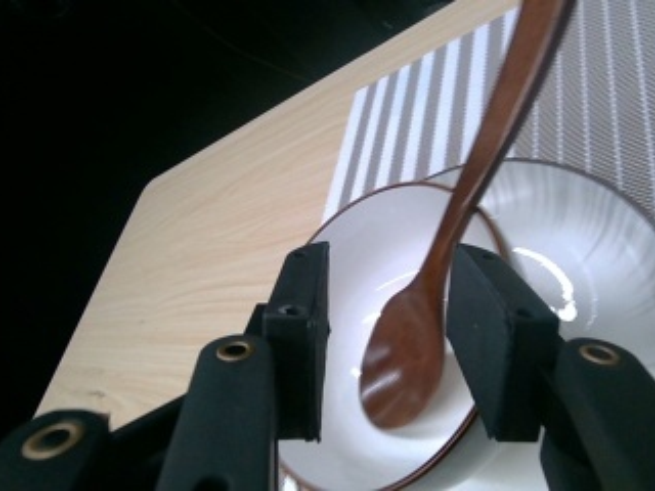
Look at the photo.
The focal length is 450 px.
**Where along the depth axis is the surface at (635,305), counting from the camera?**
156 millimetres

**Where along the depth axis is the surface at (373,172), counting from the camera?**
324 millimetres

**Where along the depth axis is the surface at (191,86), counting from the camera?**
1496 millimetres

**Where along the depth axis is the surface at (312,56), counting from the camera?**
1533 millimetres

